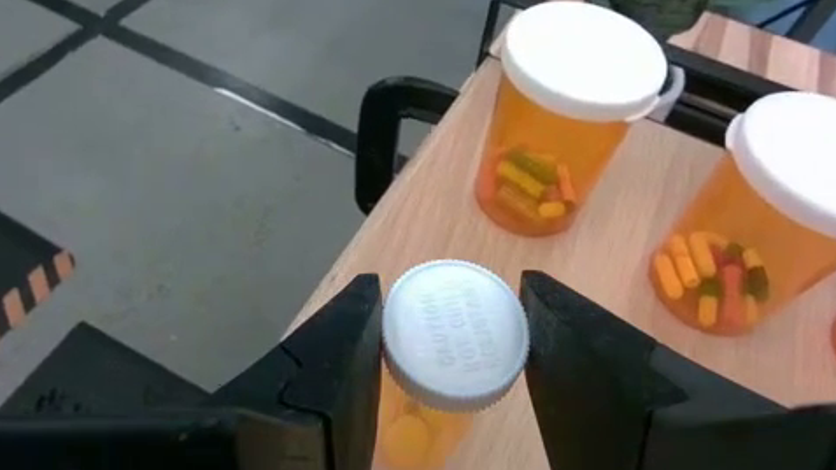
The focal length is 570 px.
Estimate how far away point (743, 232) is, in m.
0.150
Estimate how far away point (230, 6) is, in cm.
191.3
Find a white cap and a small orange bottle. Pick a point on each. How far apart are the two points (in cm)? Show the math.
White cap: at (453, 320), depth ≈ 9.7 cm
Small orange bottle: at (589, 79), depth ≈ 14.8 cm
Offset in the image plane ≈ 6.6 cm
Depth offset = 14.8 − 9.7 = 5.1 cm
Straight-line distance = √(offset in the image plane² + depth offset²) = √(6.6² + 5.1²) = 8.3 cm
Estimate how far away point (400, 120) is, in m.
0.412
